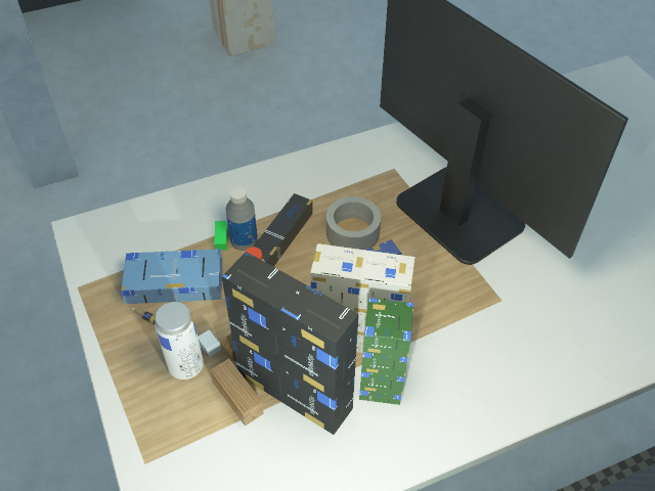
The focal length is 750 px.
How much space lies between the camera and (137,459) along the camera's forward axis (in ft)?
3.841

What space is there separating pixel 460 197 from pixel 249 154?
1453mm

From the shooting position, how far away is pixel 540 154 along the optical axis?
4.003 feet

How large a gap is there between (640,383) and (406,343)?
45.2cm

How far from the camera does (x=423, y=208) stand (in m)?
1.496

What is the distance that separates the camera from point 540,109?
1.171 metres

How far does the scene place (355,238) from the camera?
4.596ft

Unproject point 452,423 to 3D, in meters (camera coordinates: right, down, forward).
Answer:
(0.201, 0.287, 1.211)

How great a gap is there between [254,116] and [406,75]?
154.1cm

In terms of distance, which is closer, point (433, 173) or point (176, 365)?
point (176, 365)

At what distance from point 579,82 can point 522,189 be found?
604 mm

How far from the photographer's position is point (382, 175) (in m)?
1.568

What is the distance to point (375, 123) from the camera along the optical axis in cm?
285.8

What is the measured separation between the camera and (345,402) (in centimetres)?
116.7

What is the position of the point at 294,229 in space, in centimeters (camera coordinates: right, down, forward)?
(-6.3, -3.0, 143.7)

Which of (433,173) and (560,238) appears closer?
(560,238)

